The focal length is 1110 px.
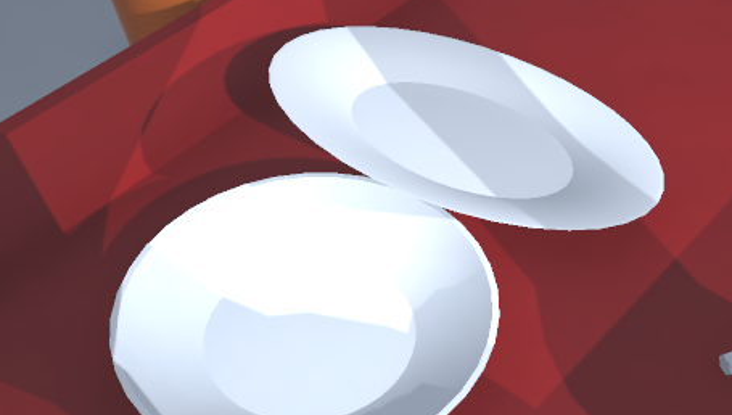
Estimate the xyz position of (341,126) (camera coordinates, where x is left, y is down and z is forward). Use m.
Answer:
(0.011, -0.039, 0.528)

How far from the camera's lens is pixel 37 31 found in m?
0.701

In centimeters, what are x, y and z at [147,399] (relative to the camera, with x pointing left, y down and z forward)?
(9.0, 8.0, 46.5)

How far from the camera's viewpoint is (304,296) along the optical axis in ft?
1.723

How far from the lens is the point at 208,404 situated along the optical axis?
0.479 metres

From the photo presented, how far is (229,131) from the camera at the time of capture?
62.0cm

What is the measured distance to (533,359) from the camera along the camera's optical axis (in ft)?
1.630

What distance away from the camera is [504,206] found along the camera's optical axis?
1.625ft

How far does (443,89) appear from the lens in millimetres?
612

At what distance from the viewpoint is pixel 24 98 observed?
65.4cm

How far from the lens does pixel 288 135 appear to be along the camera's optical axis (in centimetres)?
61.5
